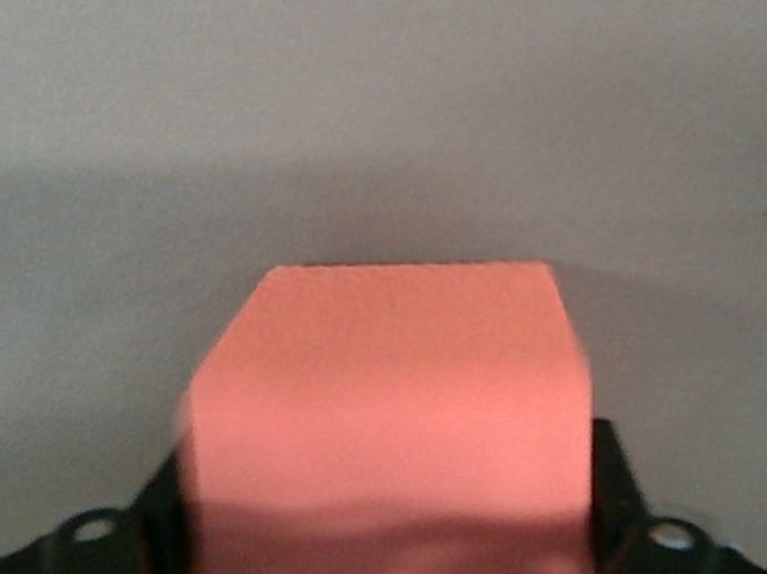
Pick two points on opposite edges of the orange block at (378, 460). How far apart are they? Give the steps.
Actual span ≈ 6.1 cm
Edge pixels: (183, 460), (589, 460)
Apparent span = 589 − 183 = 406 px
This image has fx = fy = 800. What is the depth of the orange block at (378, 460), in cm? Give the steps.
Depth = focal length × actual span ÷ apparent span = 800 × 6.1 ÷ 406 = 12.0 cm
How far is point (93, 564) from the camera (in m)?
0.10
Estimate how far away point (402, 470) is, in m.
0.12
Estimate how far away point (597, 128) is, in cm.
16.8
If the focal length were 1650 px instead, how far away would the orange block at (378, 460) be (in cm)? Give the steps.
Depth = focal length × actual span ÷ apparent span = 1650 × 6.1 ÷ 406 = 24.8 cm
